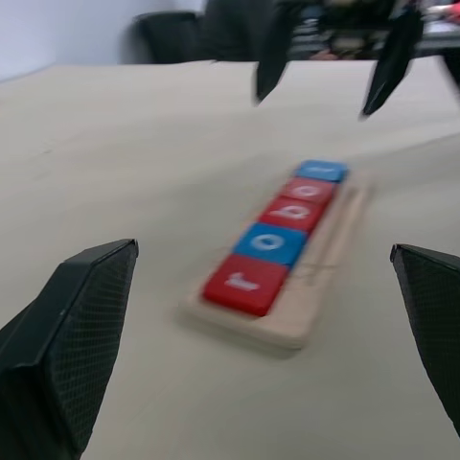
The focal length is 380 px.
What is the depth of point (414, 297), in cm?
9.1
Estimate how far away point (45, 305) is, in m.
0.06
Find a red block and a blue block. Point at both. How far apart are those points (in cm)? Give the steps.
Red block: pixel (244, 285), depth: about 16.5 cm
Blue block: pixel (272, 243), depth: about 18.9 cm
Gap in the image plane: about 2.2 cm
Depth gap = 18.9 - 16.5 = 2.4 cm
Distance = sqrt(gap in the image plane^2 + depth gap^2) = sqrt(2.2^2 + 2.4^2) = 3.3 cm
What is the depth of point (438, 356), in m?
0.08
